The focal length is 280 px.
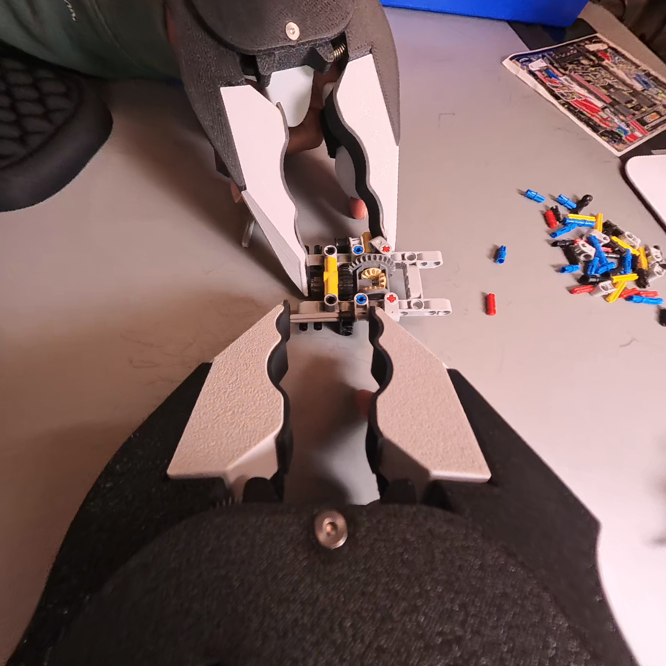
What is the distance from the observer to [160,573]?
0.044m

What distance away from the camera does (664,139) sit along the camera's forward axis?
0.961ft

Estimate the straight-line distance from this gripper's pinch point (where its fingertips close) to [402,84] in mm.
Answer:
267

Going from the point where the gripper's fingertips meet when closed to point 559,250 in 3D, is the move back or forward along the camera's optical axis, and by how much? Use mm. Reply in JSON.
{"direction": "forward", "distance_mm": 62}

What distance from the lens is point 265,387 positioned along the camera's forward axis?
0.276 feet

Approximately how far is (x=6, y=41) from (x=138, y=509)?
330mm

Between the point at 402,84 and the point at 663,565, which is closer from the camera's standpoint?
the point at 663,565

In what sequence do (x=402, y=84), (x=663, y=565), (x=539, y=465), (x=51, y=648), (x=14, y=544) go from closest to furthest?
(x=51, y=648)
(x=539, y=465)
(x=14, y=544)
(x=663, y=565)
(x=402, y=84)

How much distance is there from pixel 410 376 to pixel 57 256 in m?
0.209

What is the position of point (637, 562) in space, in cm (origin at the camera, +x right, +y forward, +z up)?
(15.3, 14.1, -11.6)

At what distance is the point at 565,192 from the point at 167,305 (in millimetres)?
326

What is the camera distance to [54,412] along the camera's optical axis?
0.441 feet

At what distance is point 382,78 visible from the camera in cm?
13.8

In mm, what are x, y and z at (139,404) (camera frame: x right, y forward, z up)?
(-97, 140, -36)

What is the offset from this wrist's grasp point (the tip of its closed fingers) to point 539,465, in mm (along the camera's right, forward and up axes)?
(47, -89, -45)

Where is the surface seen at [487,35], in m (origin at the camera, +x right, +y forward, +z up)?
(0.184, 0.333, 0.354)

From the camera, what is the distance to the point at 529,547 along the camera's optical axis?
0.166 ft

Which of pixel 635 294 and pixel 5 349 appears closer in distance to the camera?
pixel 5 349

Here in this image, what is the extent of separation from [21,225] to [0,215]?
15 mm

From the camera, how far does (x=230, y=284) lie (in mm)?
171

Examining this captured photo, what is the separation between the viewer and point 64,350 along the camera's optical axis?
14.5 centimetres

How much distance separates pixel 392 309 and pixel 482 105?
0.273 metres

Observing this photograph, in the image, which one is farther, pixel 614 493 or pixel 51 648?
pixel 614 493

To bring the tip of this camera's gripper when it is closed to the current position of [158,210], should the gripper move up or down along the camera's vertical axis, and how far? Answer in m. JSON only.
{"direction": "up", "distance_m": 0.067}

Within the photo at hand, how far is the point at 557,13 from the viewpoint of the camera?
346 mm

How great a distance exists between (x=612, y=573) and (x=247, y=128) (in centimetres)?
27.7

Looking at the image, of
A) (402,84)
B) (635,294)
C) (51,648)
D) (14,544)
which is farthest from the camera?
(402,84)
